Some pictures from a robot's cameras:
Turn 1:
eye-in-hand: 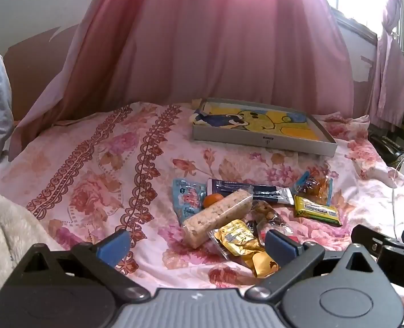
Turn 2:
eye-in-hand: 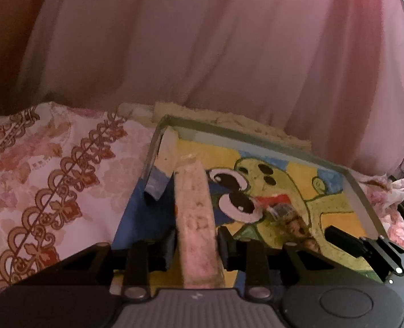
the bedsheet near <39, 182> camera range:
15.6 centimeters
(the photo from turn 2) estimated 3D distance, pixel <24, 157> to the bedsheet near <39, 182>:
5.0 centimeters
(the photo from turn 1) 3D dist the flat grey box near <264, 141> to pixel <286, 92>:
43.5 centimeters
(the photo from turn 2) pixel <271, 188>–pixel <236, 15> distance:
32.2 centimeters
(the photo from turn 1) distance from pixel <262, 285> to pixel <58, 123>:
67.3 centimeters
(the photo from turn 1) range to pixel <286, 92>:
75.9 centimeters
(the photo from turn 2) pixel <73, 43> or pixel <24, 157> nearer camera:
pixel <24, 157>
